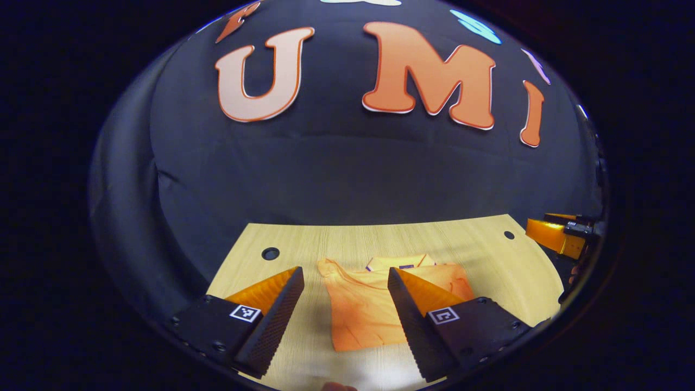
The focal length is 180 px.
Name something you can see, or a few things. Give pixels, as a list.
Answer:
- table (489,256)

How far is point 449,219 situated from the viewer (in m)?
0.55

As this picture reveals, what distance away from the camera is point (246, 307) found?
6.8 cm

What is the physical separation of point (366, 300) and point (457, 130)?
51.9 cm

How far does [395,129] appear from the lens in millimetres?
372

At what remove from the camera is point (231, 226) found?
54.1 cm

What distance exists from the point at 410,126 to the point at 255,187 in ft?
1.54

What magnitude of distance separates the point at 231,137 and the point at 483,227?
88.5 cm

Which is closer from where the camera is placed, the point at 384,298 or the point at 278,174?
the point at 384,298

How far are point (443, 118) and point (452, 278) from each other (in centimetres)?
44.9

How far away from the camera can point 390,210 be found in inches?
20.66

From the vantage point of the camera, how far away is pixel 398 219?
0.55 meters

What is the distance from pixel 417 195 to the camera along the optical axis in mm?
488

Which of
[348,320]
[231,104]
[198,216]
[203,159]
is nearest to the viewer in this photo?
[348,320]

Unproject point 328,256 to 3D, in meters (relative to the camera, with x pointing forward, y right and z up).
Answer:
(0.453, -0.048, -0.185)

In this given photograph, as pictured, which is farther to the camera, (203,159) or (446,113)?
(203,159)

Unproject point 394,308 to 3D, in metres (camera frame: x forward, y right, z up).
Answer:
(0.281, 0.100, -0.261)

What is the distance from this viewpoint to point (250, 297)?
85 millimetres
